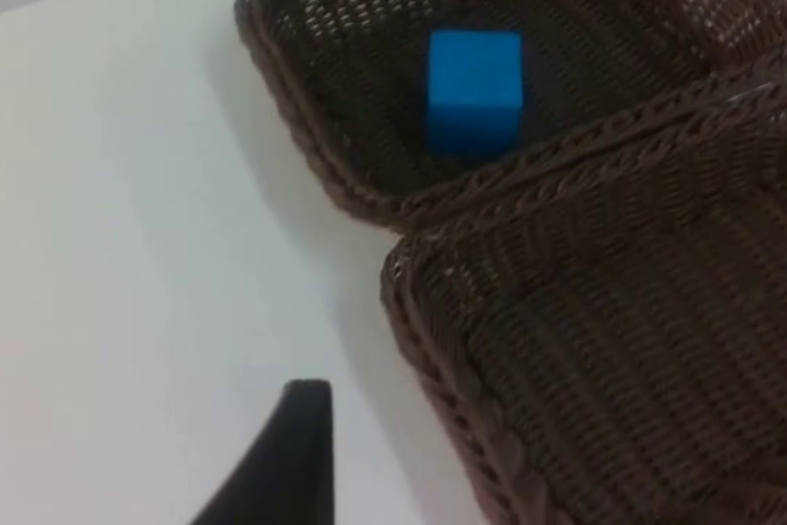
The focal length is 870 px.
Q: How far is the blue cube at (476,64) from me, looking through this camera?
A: 47.4 cm
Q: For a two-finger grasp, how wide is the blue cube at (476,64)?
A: 5.0 cm
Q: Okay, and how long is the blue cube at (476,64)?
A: 7.0 cm
